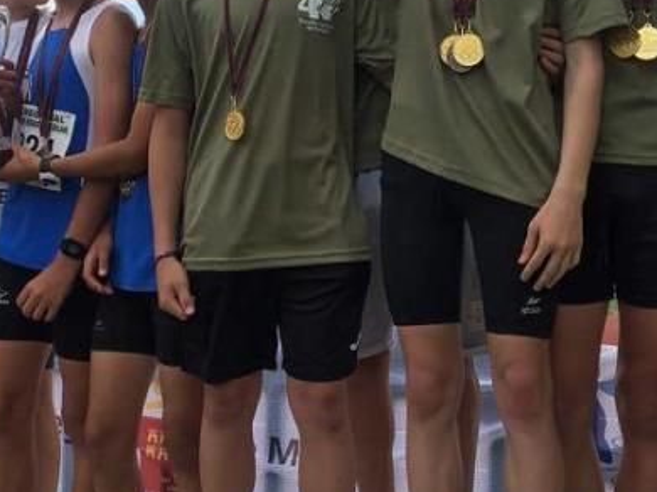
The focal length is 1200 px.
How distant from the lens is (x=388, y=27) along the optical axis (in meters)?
2.84

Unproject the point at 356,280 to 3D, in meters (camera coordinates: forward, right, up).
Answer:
(2.75, 0.06, -0.08)

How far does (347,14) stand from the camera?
2.80 metres

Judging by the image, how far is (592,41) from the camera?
2.49m

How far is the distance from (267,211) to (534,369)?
0.70m

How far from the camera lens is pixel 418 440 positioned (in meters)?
2.64

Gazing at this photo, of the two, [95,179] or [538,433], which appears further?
[95,179]

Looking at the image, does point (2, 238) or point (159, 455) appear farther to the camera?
point (159, 455)

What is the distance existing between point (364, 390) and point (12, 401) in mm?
944

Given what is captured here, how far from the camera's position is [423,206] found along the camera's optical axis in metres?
2.57

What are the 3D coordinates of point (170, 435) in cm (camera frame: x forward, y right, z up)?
(303, -40, -48)

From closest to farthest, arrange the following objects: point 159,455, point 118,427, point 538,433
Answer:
point 538,433, point 118,427, point 159,455

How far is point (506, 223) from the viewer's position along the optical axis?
98.3 inches

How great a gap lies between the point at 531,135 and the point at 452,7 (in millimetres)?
336

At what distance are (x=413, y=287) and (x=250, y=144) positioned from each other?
1.68ft

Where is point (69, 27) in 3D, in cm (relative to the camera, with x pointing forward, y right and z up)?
(321, -70, 59)

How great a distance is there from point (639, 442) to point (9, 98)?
1806 millimetres

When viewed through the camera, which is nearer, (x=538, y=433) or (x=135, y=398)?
(x=538, y=433)

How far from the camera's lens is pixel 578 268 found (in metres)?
2.59

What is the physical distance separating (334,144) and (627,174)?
67 centimetres

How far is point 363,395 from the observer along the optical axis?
3150 millimetres

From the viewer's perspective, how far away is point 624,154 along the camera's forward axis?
2.53 meters

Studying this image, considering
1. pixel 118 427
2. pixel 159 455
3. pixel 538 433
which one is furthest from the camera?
pixel 159 455
